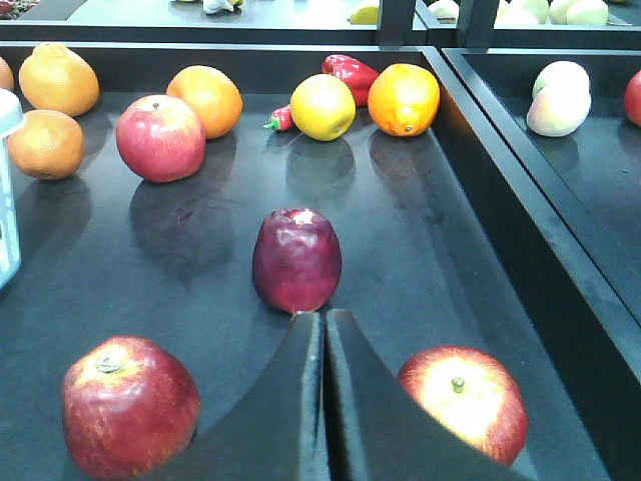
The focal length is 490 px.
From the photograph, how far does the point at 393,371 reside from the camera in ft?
1.248

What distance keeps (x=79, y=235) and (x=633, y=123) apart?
0.769 metres

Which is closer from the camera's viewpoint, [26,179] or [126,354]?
[126,354]

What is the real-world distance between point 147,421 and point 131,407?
0.040 feet

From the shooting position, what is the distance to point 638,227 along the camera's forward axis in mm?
537

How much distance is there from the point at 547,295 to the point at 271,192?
0.309m

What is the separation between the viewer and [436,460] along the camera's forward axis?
6.2 centimetres

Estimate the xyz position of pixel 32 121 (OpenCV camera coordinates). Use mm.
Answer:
(-309, -112, 538)

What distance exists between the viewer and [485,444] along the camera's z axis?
0.263 m

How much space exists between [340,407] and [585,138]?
736mm

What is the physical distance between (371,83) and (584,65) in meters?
0.344

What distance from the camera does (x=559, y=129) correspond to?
667 millimetres

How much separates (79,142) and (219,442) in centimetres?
57.6

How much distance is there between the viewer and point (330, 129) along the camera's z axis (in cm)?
63.9

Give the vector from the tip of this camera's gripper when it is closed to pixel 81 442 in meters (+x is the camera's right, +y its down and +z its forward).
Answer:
(-0.129, 0.088, 0.150)

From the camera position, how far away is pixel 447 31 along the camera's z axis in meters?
0.848

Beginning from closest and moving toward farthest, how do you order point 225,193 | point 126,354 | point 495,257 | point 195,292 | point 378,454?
point 378,454 → point 126,354 → point 195,292 → point 495,257 → point 225,193

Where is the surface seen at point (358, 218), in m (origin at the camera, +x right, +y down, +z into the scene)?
(0.042, -0.006, 0.537)

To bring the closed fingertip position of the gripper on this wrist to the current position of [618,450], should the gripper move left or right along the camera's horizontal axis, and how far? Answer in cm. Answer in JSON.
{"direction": "right", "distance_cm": 19.0}

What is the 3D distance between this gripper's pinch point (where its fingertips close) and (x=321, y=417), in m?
0.151

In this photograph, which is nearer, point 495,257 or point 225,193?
point 495,257

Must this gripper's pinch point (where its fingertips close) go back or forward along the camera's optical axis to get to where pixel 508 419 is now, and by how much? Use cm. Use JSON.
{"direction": "forward", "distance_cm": 15.0}

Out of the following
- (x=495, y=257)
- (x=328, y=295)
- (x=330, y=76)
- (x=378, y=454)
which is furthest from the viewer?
(x=330, y=76)

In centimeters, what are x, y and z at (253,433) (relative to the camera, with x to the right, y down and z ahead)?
(-0.9, 2.9, 6.9)

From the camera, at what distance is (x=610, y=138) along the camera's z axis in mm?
702

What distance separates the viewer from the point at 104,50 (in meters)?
0.753

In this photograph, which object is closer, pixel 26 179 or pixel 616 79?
pixel 26 179
